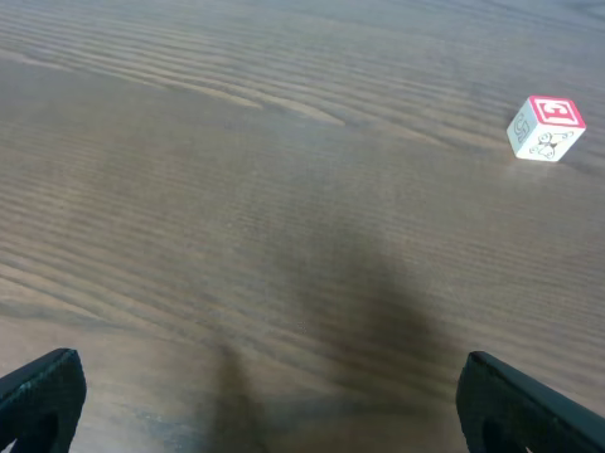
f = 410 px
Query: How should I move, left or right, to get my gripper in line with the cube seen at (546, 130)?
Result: right
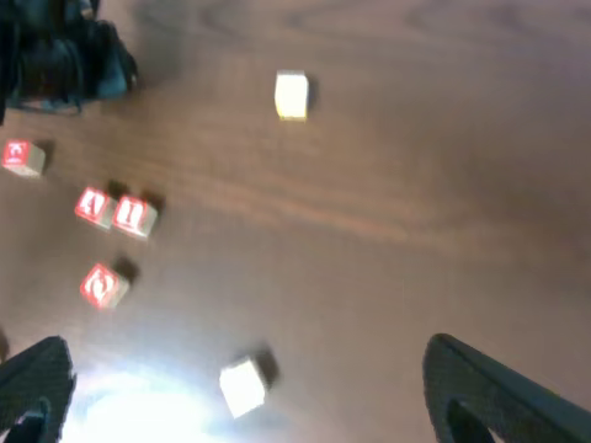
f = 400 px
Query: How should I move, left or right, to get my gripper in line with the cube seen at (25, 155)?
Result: left
